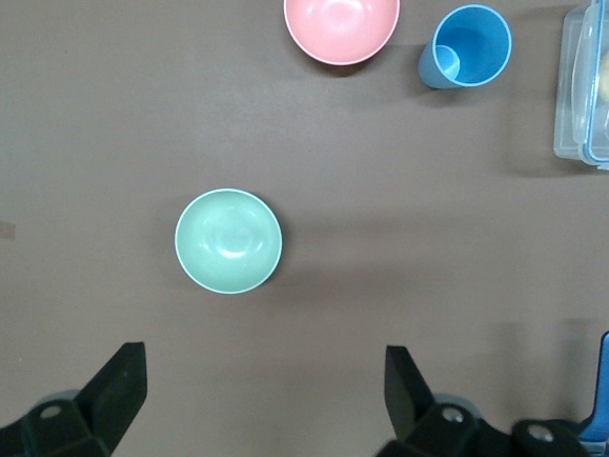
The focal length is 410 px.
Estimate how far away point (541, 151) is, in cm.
54.5
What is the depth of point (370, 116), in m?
0.543
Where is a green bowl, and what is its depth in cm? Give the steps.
Location: (228, 233)
Edge pixels: (175, 241), (281, 241)
Apparent size = 281 - 175 = 106 px
Physical size ≈ 13.9 cm
Depth = focal length * physical size / apparent size = 410 * 13.9 / 106 = 53.8 cm
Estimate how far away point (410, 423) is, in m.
0.114
